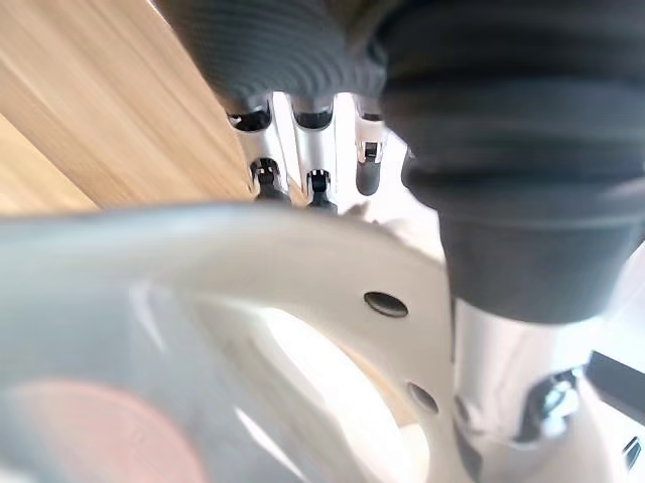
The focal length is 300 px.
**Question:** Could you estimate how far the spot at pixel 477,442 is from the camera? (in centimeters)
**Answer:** 6.7

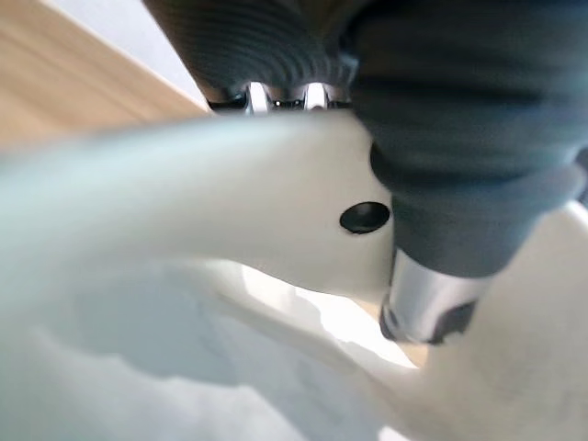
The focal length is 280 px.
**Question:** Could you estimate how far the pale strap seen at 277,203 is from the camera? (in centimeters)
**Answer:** 10.4

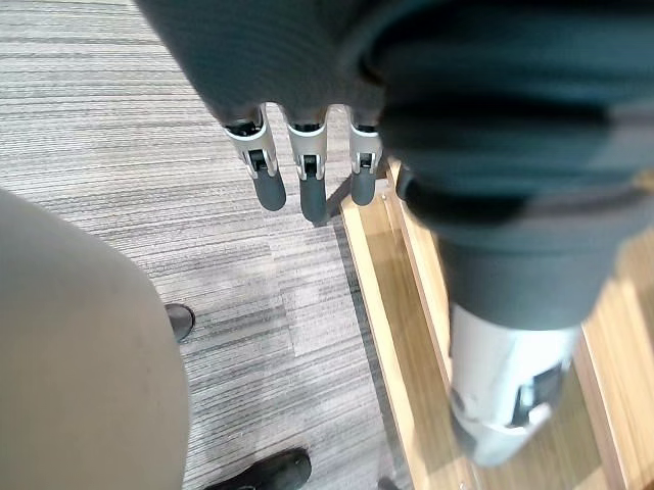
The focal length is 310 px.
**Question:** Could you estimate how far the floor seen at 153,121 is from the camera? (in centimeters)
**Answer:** 51.2

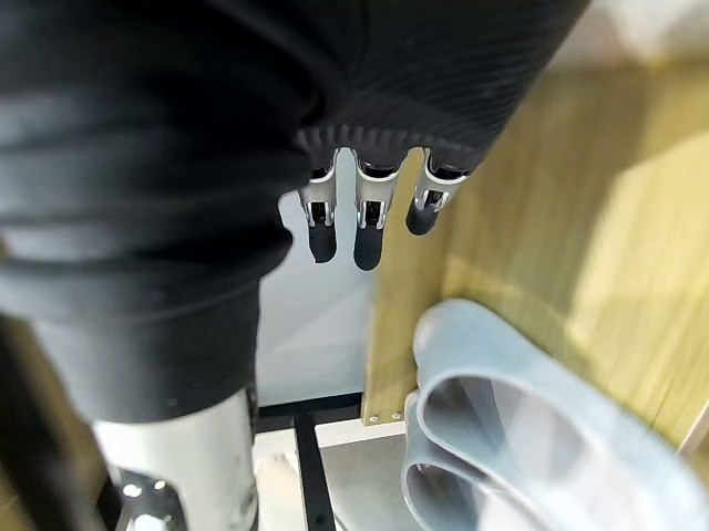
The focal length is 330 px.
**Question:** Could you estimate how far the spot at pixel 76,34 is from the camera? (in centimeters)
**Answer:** 3.3

